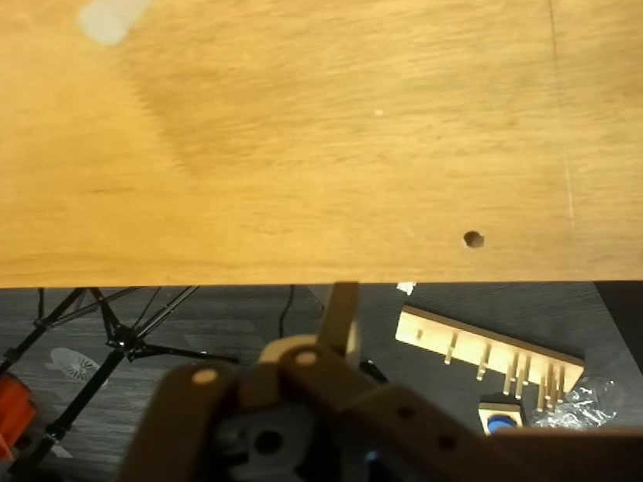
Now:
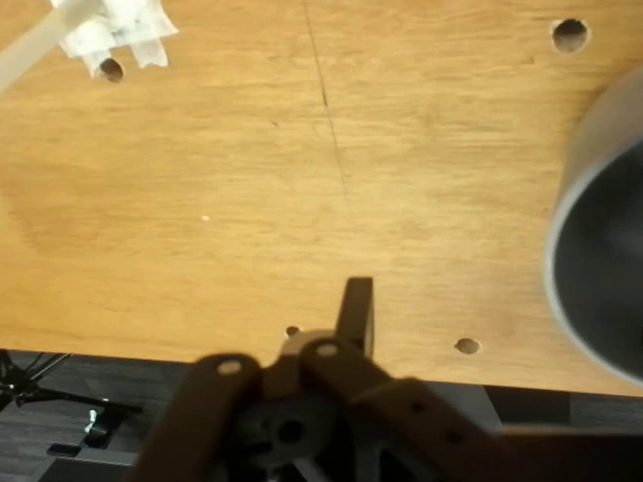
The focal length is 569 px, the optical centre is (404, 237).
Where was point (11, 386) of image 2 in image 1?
[121, 344]
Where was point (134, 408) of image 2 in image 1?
[231, 359]
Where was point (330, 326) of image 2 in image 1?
[518, 227]
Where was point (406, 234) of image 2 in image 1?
[626, 102]
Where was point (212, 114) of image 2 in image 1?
out of view
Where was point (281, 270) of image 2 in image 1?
[465, 165]
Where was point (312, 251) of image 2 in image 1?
[504, 137]
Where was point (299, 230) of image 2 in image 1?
[490, 114]
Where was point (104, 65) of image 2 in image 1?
out of view
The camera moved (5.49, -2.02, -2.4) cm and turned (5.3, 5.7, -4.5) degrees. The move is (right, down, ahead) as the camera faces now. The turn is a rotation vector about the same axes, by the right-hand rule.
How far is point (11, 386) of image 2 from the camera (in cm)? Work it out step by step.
Match in image 1: (121, 344)
Lens distortion: small
With the camera's turn undone = (121, 344) rotated by (-5.3, -5.7, 4.5) degrees = (29, 381)
Parallax in x = 29 - 11 = 18 px
Pixels from centre = 29 - 404 = -375 px
Depth = (focal length * move right - pixels from centre * move ahead) / parallax = (569 * 5.49 - (-375) * (-2.4)) / 18 = (3123.81 - 900) / 18 = 2223.81 / 18 = 123.5 cm
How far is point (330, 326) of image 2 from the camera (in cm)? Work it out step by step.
Match in image 1: (518, 227)
Lens distortion: small
With the camera's turn undone = (518, 227) rotated by (-5.3, -5.7, 4.5) degrees = (459, 286)
Parallax in x = 459 - 330 = 129 px
Pixels from centre = 459 - 404 = 55 px
Depth = (focal length * move right - pixels from centre * move ahead) / parallax = (569 * 5.49 - 55 * (-2.4)) / 129 = (3123.81 - (-132)) / 129 = 3255.81 / 129 = 25.2 cm
